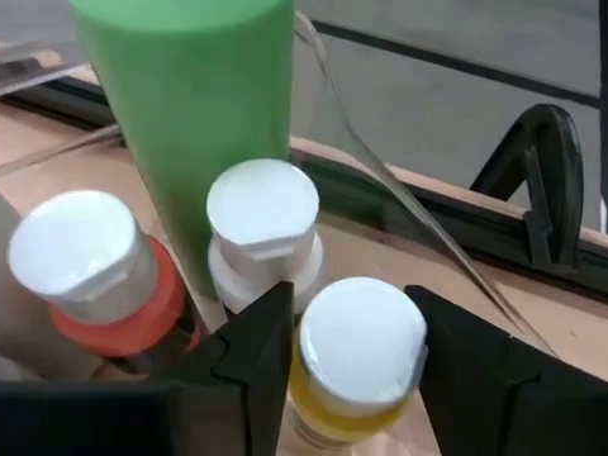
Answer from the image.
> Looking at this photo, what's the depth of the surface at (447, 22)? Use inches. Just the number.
70.7
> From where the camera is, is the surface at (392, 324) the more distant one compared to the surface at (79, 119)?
no
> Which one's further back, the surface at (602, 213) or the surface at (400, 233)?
surface at (602, 213)
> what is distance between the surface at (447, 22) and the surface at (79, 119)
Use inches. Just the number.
75.9
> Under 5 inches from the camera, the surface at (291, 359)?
yes
